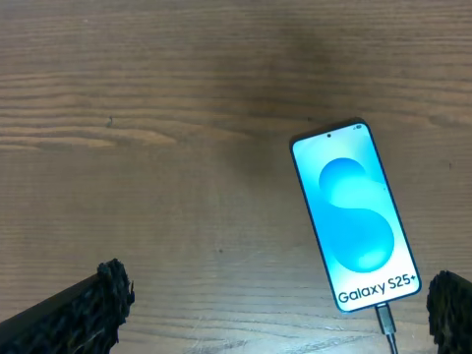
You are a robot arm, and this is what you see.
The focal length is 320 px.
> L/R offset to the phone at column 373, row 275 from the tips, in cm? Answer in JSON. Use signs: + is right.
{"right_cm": 8.1}
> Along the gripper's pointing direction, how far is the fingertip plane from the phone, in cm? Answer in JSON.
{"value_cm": 13.7}
